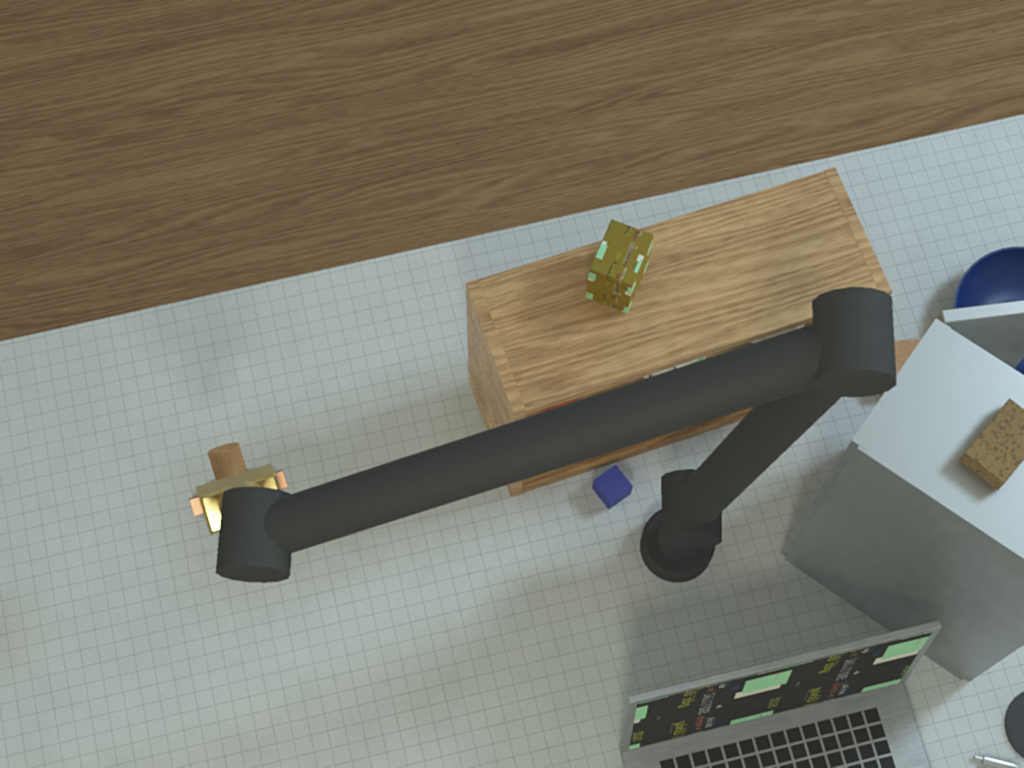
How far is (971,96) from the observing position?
3.337 meters

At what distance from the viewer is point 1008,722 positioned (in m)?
2.003

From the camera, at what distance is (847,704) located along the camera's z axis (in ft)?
6.563

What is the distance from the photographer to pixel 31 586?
6.723 feet

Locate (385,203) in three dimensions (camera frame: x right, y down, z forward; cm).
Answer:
(-23.9, -34.2, 324.4)

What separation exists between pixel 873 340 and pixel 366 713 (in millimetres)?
871

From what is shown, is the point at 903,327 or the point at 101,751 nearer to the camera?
the point at 101,751

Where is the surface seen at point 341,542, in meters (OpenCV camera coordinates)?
(-0.206, 0.192, 2.072)

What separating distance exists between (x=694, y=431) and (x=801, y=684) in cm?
36.2

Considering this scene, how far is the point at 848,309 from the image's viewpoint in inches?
55.36

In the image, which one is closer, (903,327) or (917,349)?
(917,349)

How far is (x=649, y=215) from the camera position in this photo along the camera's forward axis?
2.227 meters

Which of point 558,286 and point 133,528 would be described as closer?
point 558,286

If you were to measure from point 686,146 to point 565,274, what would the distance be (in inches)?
59.03

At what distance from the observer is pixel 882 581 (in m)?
1.919

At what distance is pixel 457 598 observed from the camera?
2.050 metres

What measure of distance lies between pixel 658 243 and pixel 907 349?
0.432 metres
